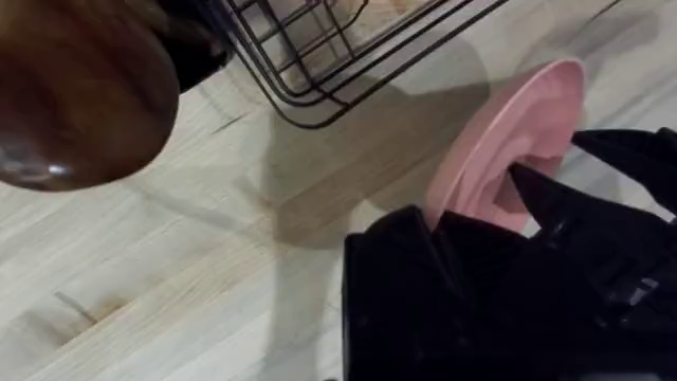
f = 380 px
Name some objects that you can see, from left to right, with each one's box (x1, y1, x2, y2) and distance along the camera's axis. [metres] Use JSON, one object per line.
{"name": "brown wooden bowl", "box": [0, 0, 179, 190], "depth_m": 0.118}
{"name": "black wire dish rack", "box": [196, 0, 509, 129], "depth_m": 0.342}

